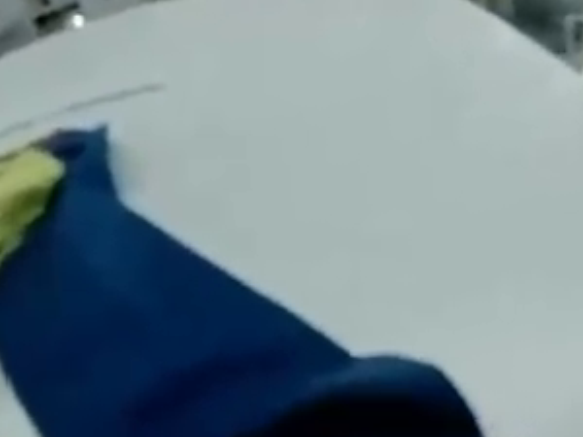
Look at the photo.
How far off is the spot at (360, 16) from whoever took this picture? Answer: 52.1 cm
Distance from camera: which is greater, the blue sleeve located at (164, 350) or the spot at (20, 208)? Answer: the spot at (20, 208)
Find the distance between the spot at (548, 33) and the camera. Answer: 163.0 cm
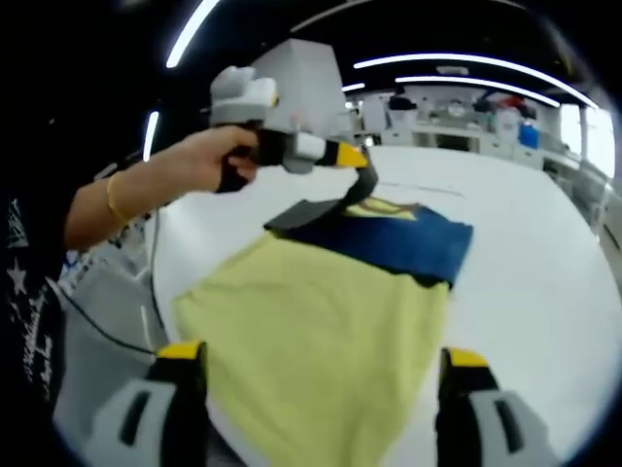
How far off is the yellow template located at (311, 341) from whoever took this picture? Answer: 19.2 cm
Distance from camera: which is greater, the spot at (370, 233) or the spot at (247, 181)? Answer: the spot at (370, 233)
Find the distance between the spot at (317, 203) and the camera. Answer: 46.3 cm
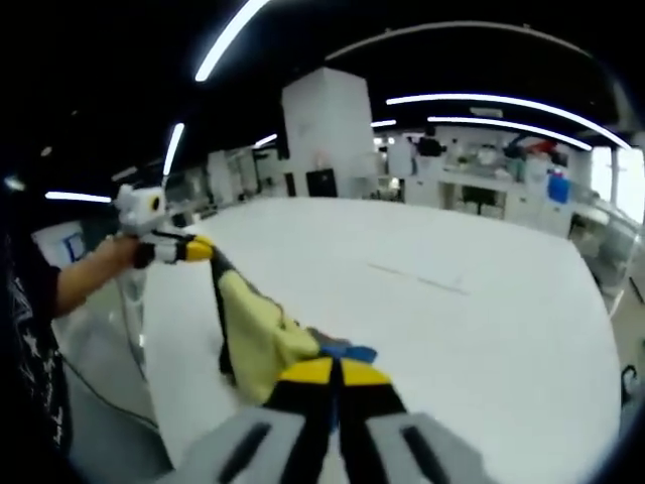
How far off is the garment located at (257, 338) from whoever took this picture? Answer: 14.7 cm
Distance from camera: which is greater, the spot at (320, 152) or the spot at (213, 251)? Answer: the spot at (320, 152)
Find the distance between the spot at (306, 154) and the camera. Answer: 290.0 cm
